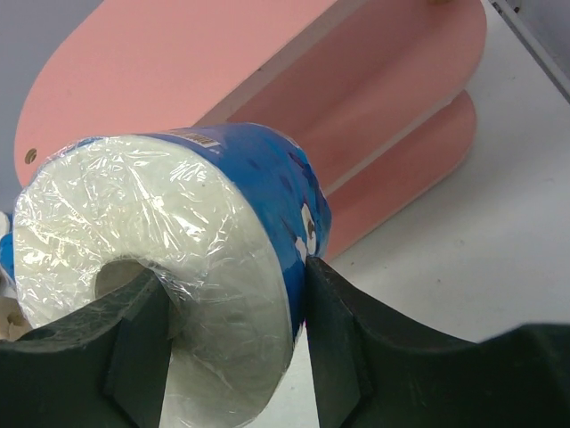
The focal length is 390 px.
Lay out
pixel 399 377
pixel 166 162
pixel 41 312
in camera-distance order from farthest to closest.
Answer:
pixel 41 312 → pixel 166 162 → pixel 399 377

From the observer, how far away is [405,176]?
0.514 m

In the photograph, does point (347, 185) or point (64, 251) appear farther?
point (347, 185)

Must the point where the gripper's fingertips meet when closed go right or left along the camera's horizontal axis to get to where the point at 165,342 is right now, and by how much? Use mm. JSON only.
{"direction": "left", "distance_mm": 18}

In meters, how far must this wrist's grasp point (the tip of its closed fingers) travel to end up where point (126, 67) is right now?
0.192

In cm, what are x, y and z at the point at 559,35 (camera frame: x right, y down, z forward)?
(33.7, -22.1, 50.7)

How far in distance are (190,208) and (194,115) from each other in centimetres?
12.8

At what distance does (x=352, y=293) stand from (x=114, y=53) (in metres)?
0.263

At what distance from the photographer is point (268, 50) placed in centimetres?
21.9

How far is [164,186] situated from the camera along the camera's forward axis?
0.113 meters

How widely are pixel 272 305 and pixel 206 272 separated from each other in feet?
0.071

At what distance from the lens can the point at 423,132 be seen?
525mm

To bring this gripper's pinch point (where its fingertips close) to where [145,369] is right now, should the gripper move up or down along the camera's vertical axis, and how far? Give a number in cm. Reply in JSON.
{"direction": "down", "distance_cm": 1.9}

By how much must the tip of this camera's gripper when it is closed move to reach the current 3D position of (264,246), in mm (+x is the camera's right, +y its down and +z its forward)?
(12, -9, -39)

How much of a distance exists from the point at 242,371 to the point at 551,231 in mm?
465

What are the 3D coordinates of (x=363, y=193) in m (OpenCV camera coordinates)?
(0.103, -0.028, 0.527)

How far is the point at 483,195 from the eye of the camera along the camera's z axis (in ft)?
1.645

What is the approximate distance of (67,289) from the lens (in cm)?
12.6

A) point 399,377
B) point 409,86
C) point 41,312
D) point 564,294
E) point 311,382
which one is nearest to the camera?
point 399,377

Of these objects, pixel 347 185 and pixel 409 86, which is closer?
pixel 409 86

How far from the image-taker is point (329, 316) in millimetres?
98

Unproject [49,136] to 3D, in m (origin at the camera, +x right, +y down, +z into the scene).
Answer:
(-0.176, -0.058, 0.271)

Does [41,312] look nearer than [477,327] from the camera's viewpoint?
Yes

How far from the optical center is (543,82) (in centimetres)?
51.9

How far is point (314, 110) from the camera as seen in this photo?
15.61 inches

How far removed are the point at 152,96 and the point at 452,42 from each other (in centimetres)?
28.0

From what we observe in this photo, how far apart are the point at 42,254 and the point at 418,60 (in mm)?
360
